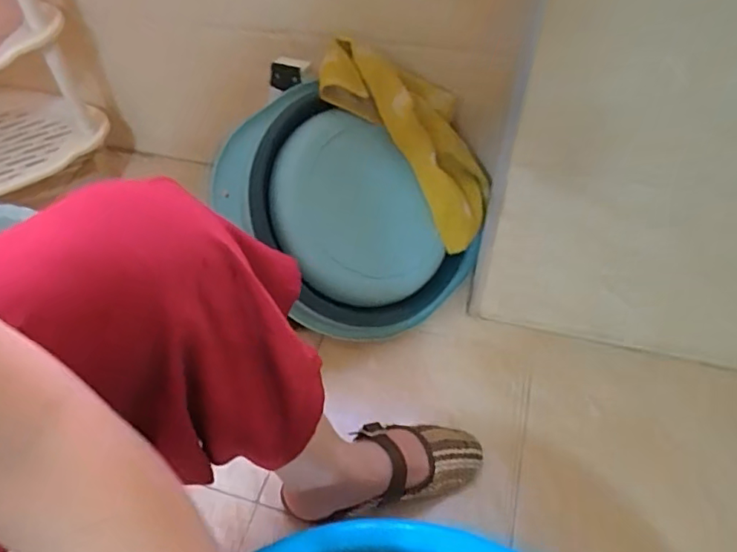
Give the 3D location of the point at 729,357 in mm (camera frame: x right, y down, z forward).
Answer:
(470, 106, 756)

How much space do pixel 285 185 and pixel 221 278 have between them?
17.95 inches

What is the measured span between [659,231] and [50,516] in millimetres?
652

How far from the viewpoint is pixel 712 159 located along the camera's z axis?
0.561 meters

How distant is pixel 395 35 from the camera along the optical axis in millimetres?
813

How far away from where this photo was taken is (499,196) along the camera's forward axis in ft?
2.242

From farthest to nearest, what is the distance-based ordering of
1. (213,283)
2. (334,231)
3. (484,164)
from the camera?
(484,164), (334,231), (213,283)

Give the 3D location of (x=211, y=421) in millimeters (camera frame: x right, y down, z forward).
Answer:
(-118, 109, 410)

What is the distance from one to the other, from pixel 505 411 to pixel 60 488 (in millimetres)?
610

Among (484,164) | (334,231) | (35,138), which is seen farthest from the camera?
(35,138)

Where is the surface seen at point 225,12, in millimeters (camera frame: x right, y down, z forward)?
(-222, -409, 851)

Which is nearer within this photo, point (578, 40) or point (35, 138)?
point (578, 40)

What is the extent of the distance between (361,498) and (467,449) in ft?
0.461

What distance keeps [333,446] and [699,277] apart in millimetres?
484

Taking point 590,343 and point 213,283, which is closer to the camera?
point 213,283

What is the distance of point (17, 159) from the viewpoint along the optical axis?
39.46 inches

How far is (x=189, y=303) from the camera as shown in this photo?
1.038 ft

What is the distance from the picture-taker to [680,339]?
0.765 m

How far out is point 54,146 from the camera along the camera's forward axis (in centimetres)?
99.9

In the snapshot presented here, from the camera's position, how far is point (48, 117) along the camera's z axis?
3.354 feet

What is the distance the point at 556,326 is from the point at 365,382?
289mm

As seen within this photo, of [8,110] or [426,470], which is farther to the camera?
[8,110]

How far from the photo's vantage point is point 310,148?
0.774m
